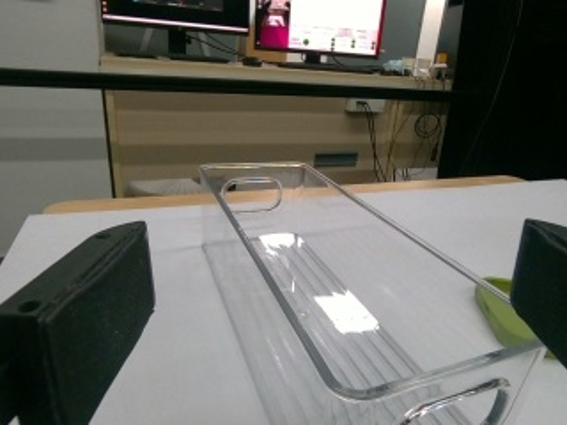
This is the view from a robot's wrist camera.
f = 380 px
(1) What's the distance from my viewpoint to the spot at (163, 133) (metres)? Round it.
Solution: Close to 1.4 m.
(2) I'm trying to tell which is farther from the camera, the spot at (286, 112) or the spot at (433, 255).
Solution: I'd go with the spot at (286, 112).
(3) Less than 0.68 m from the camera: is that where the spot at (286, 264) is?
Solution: Yes.
